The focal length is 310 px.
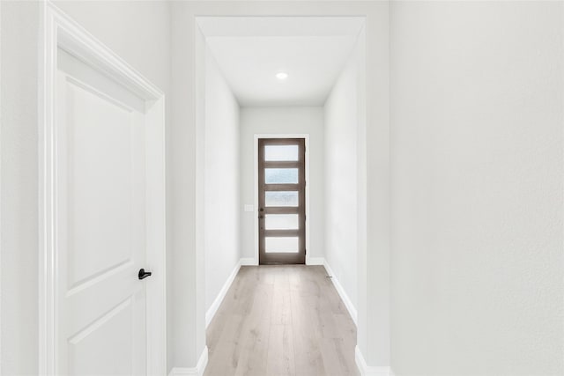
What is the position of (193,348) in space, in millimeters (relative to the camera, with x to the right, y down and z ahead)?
(-598, 1083, 2109)

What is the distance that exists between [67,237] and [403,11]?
2.08m

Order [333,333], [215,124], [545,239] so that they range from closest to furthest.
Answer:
[545,239] < [333,333] < [215,124]

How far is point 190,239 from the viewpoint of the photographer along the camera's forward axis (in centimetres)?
211

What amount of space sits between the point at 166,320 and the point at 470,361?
1.67 m

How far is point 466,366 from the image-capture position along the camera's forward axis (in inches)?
48.3

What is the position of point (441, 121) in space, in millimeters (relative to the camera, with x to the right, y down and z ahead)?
(717, -300, 1399)

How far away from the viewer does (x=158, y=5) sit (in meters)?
1.88

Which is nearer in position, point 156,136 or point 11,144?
point 11,144

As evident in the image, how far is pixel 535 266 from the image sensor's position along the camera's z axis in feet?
2.90

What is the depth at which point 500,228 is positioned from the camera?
1020mm

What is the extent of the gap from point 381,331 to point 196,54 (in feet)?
7.43

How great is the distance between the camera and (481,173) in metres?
1.12

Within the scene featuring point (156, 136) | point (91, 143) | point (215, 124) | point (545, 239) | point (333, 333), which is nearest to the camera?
point (545, 239)

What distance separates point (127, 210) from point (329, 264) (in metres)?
3.83

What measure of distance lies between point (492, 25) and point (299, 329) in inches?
108

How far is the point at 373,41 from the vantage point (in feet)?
6.90

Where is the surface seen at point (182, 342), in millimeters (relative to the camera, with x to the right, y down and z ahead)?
(-668, 1045, 2104)

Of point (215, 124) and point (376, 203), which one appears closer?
point (376, 203)

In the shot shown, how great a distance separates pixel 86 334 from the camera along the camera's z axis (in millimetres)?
1294

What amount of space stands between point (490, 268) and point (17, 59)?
1.62m

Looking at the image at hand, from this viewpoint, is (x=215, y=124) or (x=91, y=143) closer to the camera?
(x=91, y=143)

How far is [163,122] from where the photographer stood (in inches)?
74.2
